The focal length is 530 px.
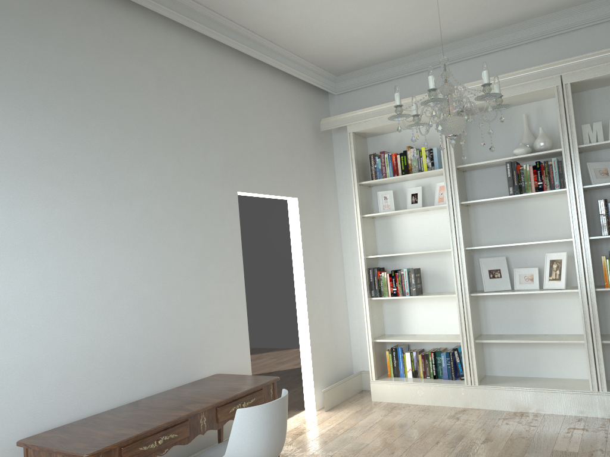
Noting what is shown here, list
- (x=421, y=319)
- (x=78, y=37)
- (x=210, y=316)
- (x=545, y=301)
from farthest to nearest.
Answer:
(x=421, y=319) > (x=545, y=301) > (x=210, y=316) > (x=78, y=37)

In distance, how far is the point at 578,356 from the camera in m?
4.49

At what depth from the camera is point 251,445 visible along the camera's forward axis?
101 inches

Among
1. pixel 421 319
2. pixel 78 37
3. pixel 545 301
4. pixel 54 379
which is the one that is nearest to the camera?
pixel 54 379

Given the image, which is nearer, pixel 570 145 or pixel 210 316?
pixel 210 316

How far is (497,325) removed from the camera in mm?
4847

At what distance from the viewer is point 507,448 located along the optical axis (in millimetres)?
3605

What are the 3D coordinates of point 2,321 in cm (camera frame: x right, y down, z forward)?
(-149, 46, 260)

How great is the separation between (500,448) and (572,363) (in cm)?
136

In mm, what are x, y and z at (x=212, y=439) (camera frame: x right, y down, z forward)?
(-654, 1491, 3730)

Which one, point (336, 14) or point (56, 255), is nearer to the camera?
point (56, 255)

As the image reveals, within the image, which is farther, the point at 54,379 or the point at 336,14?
the point at 336,14

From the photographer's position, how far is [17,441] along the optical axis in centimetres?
260

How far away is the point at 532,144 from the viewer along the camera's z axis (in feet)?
15.0

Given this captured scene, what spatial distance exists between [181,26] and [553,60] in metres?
3.17

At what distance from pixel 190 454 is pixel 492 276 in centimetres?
292

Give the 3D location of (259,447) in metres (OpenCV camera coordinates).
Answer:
(-0.22, 1.07, 2.59)

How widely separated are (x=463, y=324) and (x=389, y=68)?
2.64 metres

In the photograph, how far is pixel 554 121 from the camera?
461 centimetres

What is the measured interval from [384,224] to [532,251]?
1.44m

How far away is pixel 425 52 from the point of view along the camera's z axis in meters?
5.15

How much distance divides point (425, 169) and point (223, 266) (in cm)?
219

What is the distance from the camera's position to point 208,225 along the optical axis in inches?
155
